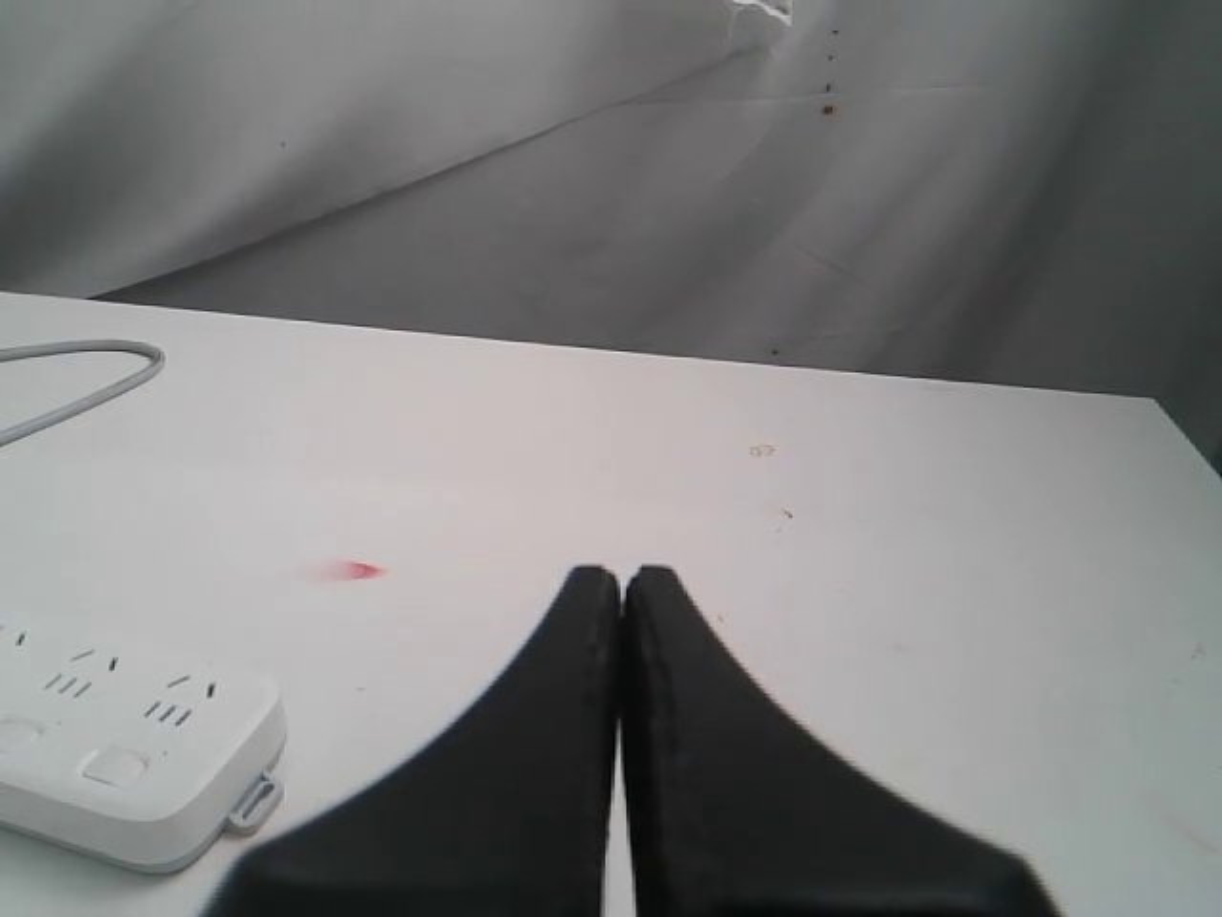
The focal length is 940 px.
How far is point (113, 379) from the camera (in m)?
0.607
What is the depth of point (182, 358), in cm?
63.8
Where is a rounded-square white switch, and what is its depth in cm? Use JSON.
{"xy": [117, 765], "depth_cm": 30.3}
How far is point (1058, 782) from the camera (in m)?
0.357
